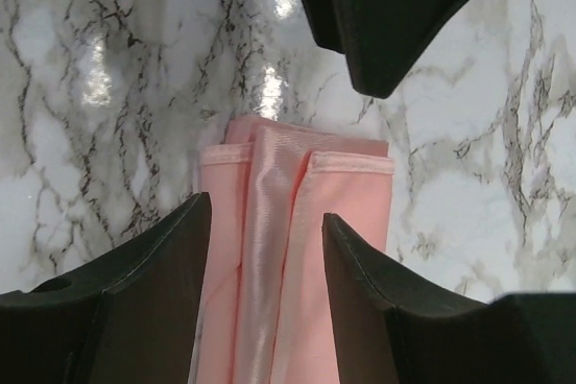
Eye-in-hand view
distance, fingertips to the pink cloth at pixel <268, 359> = 0.068 m.
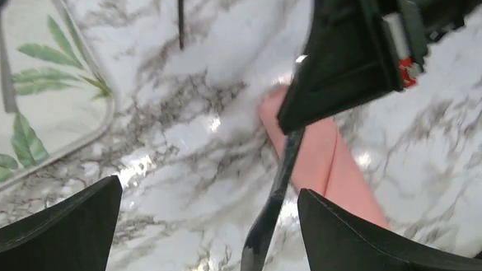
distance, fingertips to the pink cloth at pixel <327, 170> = 0.294 m.
